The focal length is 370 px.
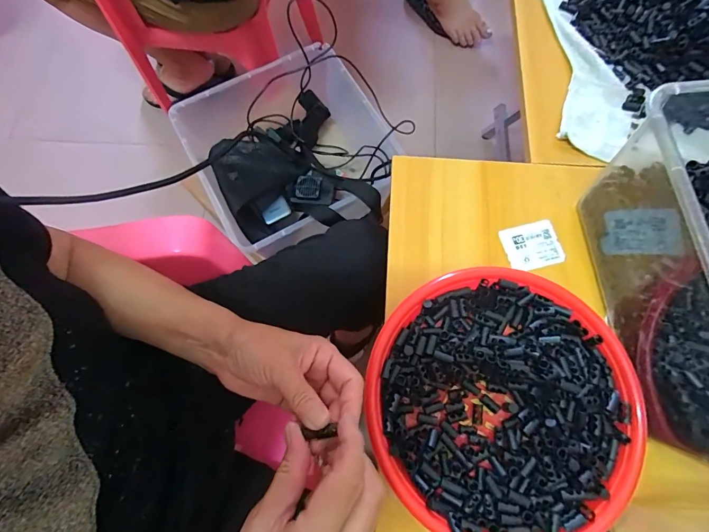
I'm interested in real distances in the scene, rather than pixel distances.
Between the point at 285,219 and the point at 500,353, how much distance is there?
441 mm

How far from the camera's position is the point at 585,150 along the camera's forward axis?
436 mm

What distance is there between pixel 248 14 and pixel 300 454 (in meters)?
0.774

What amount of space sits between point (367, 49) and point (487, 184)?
108.6cm

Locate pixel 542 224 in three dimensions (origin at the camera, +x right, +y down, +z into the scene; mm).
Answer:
(206, -45, 410)

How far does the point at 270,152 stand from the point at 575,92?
1.536 ft

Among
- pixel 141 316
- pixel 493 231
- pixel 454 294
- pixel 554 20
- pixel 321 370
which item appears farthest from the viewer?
pixel 554 20

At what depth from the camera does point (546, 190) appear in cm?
42.4

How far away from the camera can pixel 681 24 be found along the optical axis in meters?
0.443

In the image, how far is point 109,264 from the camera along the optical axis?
0.354 m

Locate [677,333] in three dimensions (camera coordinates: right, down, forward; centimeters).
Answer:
(29.3, 6.1, 34.0)

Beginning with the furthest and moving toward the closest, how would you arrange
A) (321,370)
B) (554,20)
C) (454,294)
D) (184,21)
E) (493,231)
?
(184,21) → (554,20) → (493,231) → (454,294) → (321,370)

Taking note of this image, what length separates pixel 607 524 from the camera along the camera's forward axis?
309 millimetres

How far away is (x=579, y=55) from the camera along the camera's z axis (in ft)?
1.529

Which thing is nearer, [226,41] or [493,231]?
[493,231]

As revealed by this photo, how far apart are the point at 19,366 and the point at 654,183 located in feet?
1.765

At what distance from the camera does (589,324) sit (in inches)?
14.01

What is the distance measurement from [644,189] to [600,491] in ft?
0.922

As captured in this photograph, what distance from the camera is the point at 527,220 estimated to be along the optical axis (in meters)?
0.414

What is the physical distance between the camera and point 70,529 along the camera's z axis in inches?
9.56

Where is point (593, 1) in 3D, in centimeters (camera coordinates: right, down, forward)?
(30.5, -33.7, 47.8)

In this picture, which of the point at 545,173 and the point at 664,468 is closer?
the point at 664,468

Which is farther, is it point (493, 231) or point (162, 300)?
point (493, 231)
